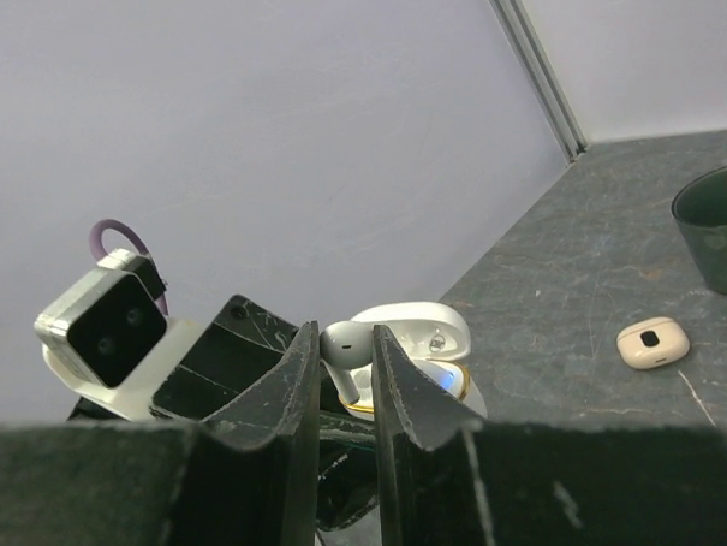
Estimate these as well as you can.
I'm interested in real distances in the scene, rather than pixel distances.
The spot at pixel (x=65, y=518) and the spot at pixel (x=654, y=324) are 0.482 meters apart.
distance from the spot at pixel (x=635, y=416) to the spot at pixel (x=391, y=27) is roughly 0.596 meters
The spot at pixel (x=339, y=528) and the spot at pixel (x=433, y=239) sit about 0.611 meters from each other.
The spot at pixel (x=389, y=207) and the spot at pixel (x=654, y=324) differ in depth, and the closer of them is the spot at pixel (x=654, y=324).
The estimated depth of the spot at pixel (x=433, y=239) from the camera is 0.777 meters.
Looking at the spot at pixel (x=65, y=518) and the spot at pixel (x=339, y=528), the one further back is the spot at pixel (x=339, y=528).
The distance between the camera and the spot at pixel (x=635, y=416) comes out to 0.391 meters.
